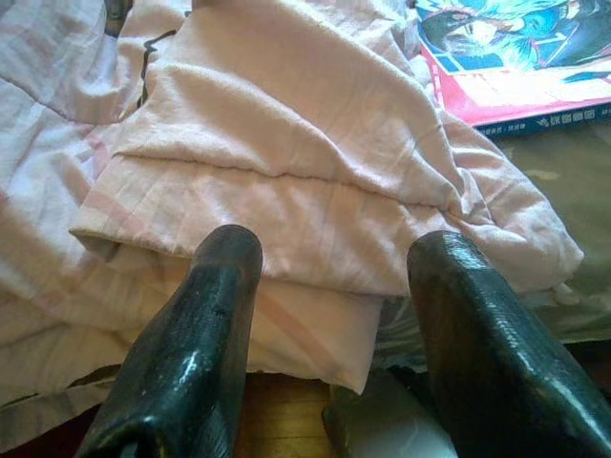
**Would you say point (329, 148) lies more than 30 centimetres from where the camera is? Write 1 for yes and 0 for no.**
0

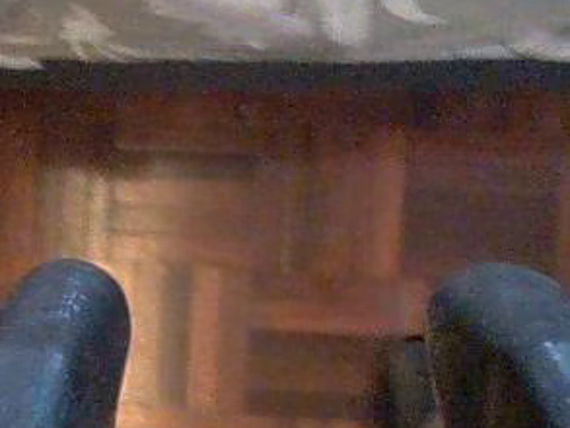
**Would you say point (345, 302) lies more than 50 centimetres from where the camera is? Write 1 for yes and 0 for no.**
1

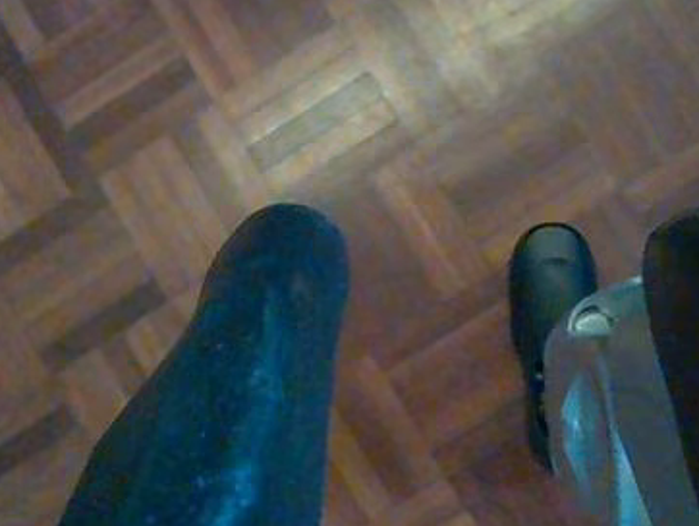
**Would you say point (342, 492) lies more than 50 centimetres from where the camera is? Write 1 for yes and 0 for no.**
1

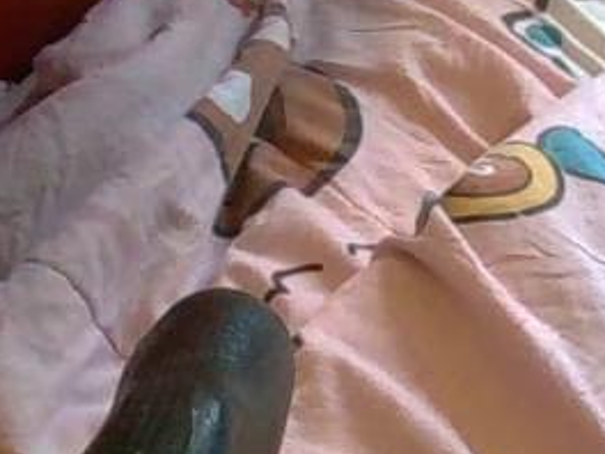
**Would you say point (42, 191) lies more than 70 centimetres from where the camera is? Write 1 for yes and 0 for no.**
0

